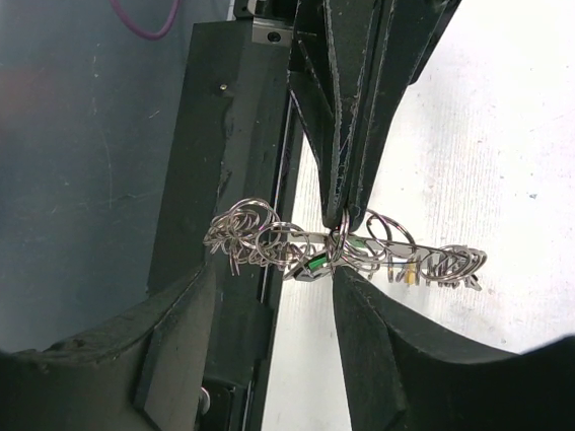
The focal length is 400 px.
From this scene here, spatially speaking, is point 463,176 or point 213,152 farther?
point 213,152

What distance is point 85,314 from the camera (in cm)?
46.7

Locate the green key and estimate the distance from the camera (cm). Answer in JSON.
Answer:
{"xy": [312, 263], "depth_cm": 16.2}

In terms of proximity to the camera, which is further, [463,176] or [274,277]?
[274,277]

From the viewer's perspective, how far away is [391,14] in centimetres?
12.3

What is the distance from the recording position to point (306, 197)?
1.382 ft

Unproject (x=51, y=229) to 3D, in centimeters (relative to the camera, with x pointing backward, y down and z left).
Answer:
(-50.3, 1.8, 30.3)

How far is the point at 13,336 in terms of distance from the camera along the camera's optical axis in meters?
0.491

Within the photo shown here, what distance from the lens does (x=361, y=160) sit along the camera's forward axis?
0.137m

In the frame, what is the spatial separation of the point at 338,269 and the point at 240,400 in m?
0.305

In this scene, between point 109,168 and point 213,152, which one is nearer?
point 213,152

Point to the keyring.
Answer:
(435, 260)

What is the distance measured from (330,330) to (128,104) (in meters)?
0.371

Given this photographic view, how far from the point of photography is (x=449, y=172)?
384mm

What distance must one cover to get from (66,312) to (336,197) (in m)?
0.457

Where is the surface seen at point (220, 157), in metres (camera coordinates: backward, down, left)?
(-0.455, -0.066, 0.076)

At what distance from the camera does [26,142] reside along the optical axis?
54.2 cm

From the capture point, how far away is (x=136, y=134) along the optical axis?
19.44 inches

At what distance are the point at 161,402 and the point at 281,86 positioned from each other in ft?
1.357
